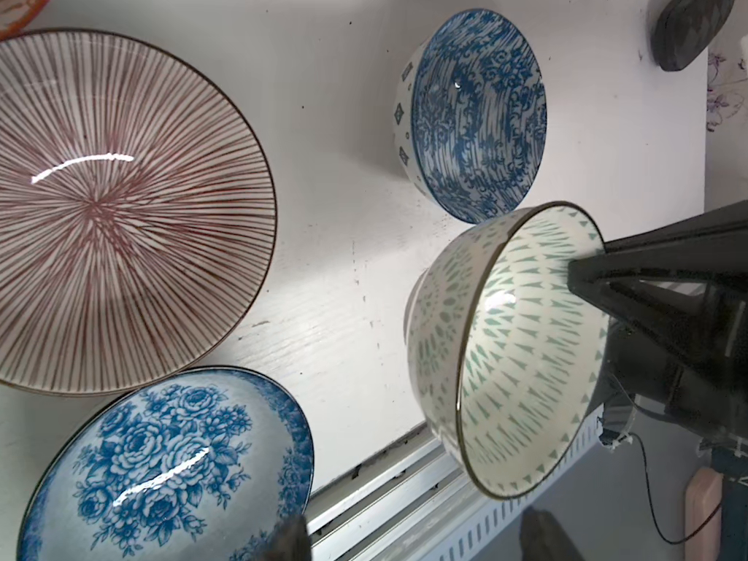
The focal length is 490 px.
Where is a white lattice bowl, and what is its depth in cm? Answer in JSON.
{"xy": [507, 341], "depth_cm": 25.9}
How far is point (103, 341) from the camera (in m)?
0.20
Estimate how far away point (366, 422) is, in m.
0.34
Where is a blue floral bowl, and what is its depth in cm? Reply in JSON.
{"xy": [473, 106], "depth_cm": 34.5}
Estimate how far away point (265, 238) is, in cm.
21.4
